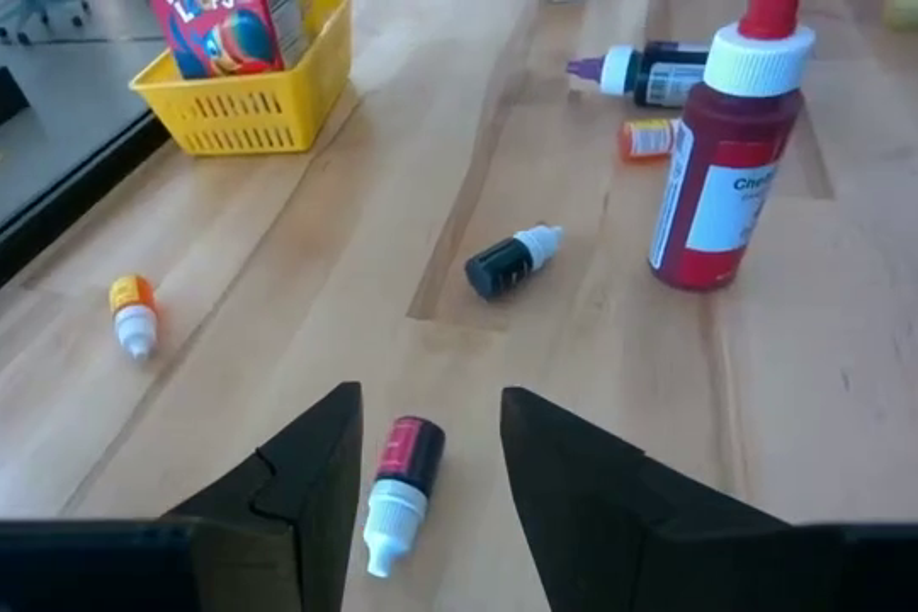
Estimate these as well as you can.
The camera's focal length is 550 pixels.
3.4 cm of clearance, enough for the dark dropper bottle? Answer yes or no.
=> yes
